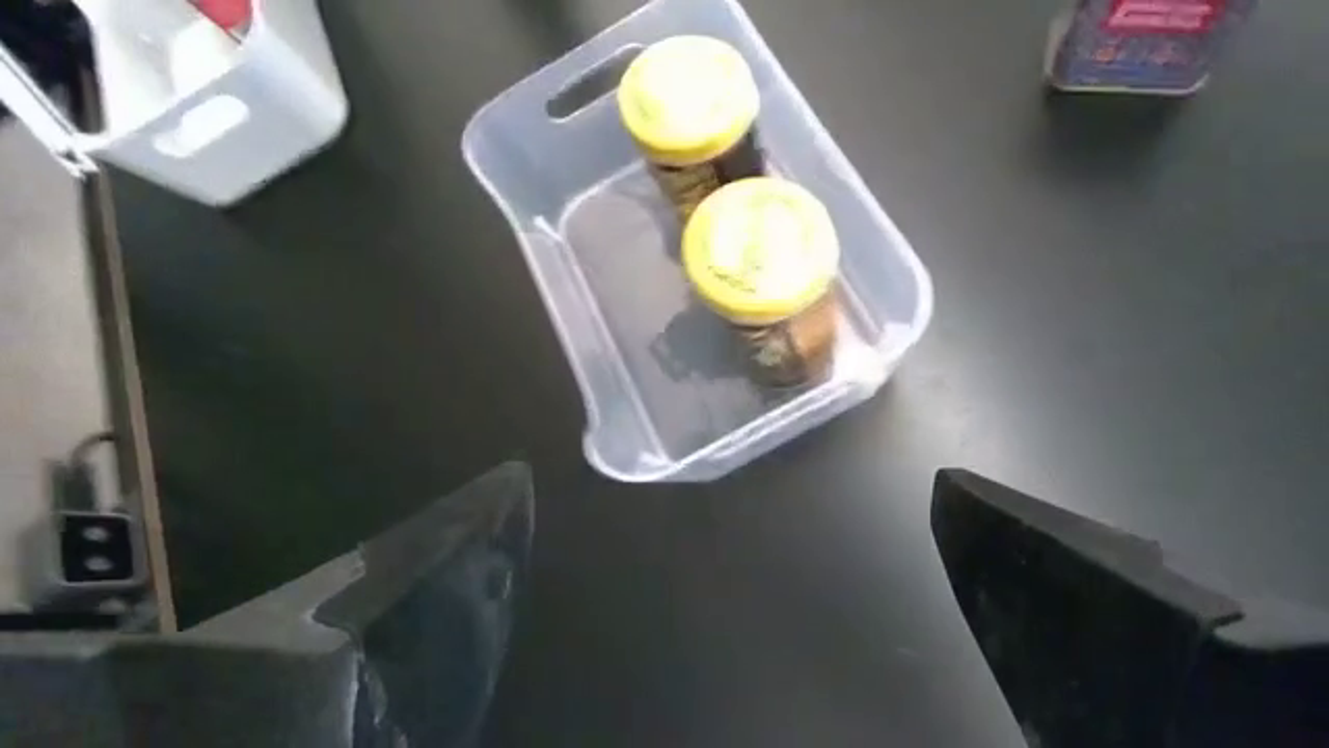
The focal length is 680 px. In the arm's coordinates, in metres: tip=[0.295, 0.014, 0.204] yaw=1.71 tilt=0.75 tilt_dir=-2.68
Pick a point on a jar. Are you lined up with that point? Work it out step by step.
Jar: at (758, 235)
Spot straight below the gripper: (829, 571)
Error right in the image ≈ -0.007 m
Error up in the image ≈ 0.100 m
Image right, in the arm's axes = (cos(yaw), sin(yaw)) = (cos(1.71), sin(1.71)) = (-0.139, 0.990)
Image up, in the arm's axes = (-sin(yaw), cos(yaw)) = (-0.990, -0.139)
Move = error right × image right + error up × image up = -0.007 × (-0.139, 0.990) + 0.100 × (-0.990, -0.139) = (-0.098, -0.021) m
Target = tip + move = (0.295, 0.014) + (-0.098, -0.021) = (0.197, -0.007) m
Distance to move = √((-0.098)² + (-0.021)²) = 0.100 m
Lined up (within 0.02 m)? 0.100 ≥ 0.02, so no
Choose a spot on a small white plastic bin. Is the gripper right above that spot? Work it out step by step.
Small white plastic bin: at (686, 418)
Spot straight below the gripper: (829, 571)
Error right in the image ≈ -0.063 m
Error up in the image ≈ 0.074 m
Image right, in the arm's axes = (cos(yaw), sin(yaw)) = (cos(1.71), sin(1.71)) = (-0.139, 0.990)
Image up, in the arm's axes = (-sin(yaw), cos(yaw)) = (-0.990, -0.139)
Move = error right × image right + error up × image up = -0.063 × (-0.139, 0.990) + 0.074 × (-0.990, -0.139) = (-0.065, -0.073) m
Target = tip + move = (0.295, 0.014) + (-0.065, -0.073) = (0.230, -0.059) m
Distance to move = √((-0.065)² + (-0.073)²) = 0.098 m
Lined up (within 0.02 m)? 0.098 ≥ 0.02, so no
